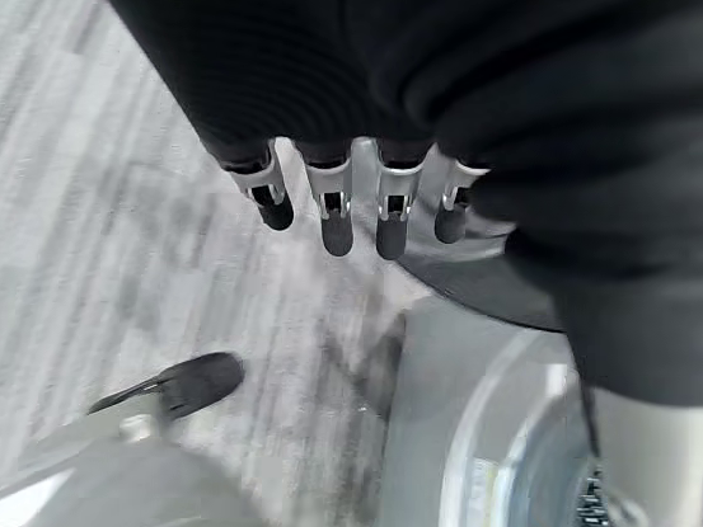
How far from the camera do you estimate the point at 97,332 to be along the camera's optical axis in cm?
53.0

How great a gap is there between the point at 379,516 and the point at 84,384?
45.2 centimetres

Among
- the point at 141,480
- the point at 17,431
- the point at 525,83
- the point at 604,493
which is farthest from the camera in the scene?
the point at 17,431

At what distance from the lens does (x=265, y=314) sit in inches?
22.99

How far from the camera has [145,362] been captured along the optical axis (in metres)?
0.541

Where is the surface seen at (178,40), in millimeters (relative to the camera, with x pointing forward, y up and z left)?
(72, 37, 29)

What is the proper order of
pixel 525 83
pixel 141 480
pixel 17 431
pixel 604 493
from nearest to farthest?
1. pixel 525 83
2. pixel 604 493
3. pixel 141 480
4. pixel 17 431

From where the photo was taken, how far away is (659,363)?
0.218ft

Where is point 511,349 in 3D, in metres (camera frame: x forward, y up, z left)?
(0.420, -0.094, -0.175)

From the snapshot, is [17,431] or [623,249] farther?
[17,431]

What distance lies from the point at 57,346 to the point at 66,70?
378mm

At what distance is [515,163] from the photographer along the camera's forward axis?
66mm

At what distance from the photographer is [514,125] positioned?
6.0 cm

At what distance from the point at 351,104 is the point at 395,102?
1.4 centimetres

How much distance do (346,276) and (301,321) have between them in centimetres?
10.2

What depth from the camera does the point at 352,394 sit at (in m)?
0.585

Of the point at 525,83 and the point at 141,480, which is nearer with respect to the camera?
the point at 525,83

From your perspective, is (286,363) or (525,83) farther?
(286,363)

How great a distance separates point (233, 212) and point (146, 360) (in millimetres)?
237

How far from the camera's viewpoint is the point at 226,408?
21.02 inches

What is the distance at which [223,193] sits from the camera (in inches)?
23.97

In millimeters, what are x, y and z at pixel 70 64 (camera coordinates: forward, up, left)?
(596, 273, 386)

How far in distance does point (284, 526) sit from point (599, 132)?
606 mm
